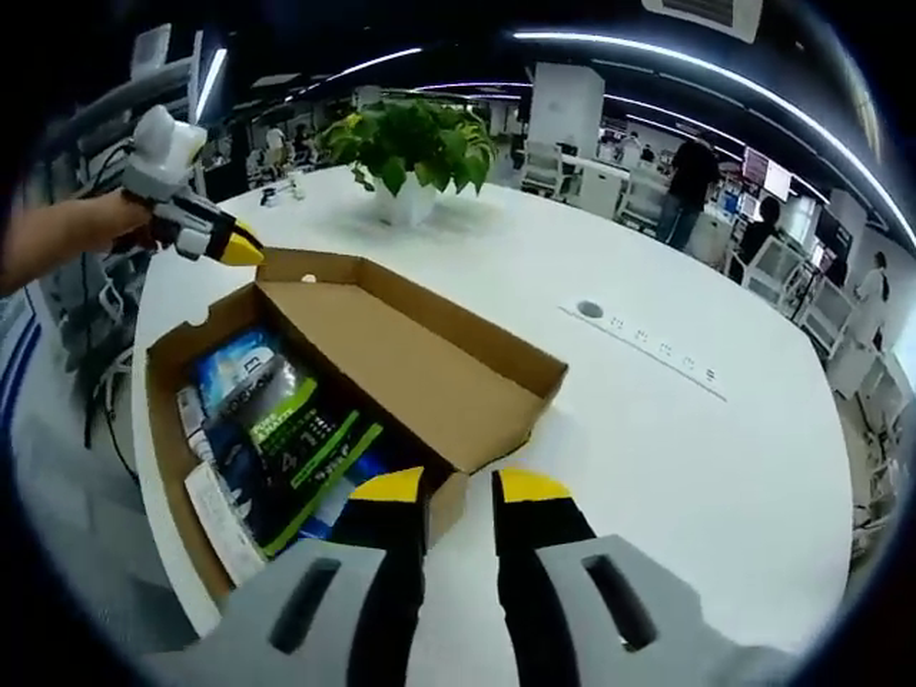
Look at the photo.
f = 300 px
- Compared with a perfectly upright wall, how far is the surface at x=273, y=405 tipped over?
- About 81 deg.
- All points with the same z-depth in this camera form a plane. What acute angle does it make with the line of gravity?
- About 42 deg.
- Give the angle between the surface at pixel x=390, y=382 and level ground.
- About 31 deg.
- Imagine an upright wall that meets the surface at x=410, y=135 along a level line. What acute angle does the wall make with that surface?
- About 3 deg.
